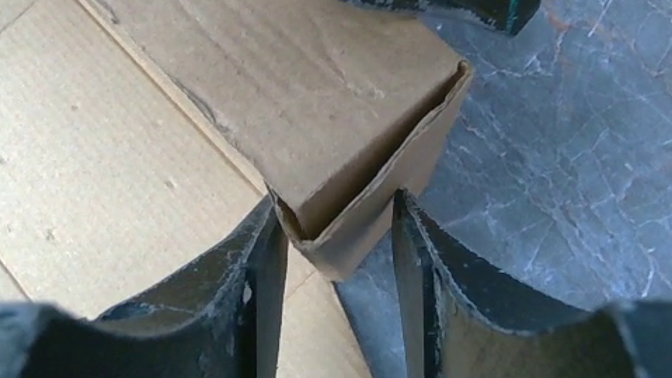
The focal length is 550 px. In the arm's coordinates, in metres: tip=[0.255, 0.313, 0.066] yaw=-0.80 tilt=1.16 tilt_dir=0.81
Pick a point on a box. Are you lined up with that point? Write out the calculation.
Box: at (338, 97)
Spot straight below the gripper: (338, 207)
Error right in the image ≈ 0.004 m
Error up in the image ≈ 0.016 m
Image right, in the arm's axes = (cos(yaw), sin(yaw)) = (cos(-0.80), sin(-0.80)) = (0.697, -0.717)
Image up, in the arm's axes = (-sin(yaw), cos(yaw)) = (0.717, 0.697)
Move = error right * image right + error up * image up = 0.004 * (0.697, -0.717) + 0.016 * (0.717, 0.697) = (0.014, 0.008) m
Target = tip + move = (0.255, 0.313) + (0.014, 0.008) = (0.269, 0.321) m
Distance to move = sqrt(0.014^2 + 0.008^2) = 0.016 m
Lined up (within 0.02 m)? 0.016 < 0.02, so yes
